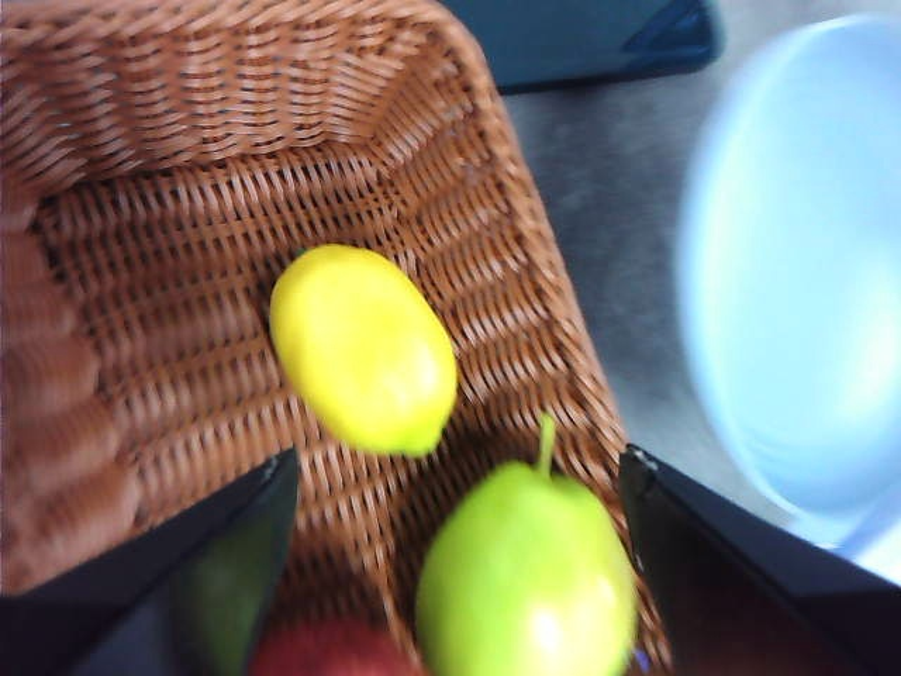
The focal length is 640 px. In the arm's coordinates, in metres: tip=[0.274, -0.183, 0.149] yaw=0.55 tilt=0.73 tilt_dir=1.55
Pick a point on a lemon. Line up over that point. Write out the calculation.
Lemon: pixel (362, 351)
Going straight down, the gripper lands at: (319, 480)
Gap right in the picture ≈ -0.001 m
Gap up in the picture ≈ 0.039 m
Picture right, in the arm's axes = (cos(yaw), sin(yaw)) = (cos(0.55), sin(0.55)) = (0.853, 0.523)
Picture up, in the arm's axes = (-sin(yaw), cos(yaw)) = (-0.523, 0.853)
Move = gap right × picture right + gap up × picture up = -0.001 × (0.853, 0.523) + 0.039 × (-0.523, 0.853) = (-0.021, 0.033) m
New position = tip + move = (0.274, -0.183) + (-0.021, 0.033) = (0.253, -0.150) m
Distance to move = √((-0.021)² + 0.033²) = 0.039 m
Lined up already (within 0.02 m)? 0.039 ≥ 0.02, so no
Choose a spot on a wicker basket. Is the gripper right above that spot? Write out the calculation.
Wicker basket: pixel (168, 183)
Going straight down, the gripper lands at: (319, 480)
Gap right in the picture ≈ -0.062 m
Gap up in the picture ≈ 0.107 m
Picture right, in the arm's axes = (cos(yaw), sin(yaw)) = (cos(0.55), sin(0.55)) = (0.853, 0.523)
Picture up, in the arm's axes = (-sin(yaw), cos(yaw)) = (-0.523, 0.853)
Move = gap right × picture right + gap up × picture up = -0.062 × (0.853, 0.523) + 0.107 × (-0.523, 0.853) = (-0.109, 0.059) m
New position = tip + move = (0.274, -0.183) + (-0.109, 0.059) = (0.165, -0.124) m
Distance to move = √((-0.109)² + 0.059²) = 0.124 m
Lined up (within 0.02 m)? 0.124 ≥ 0.02, so no
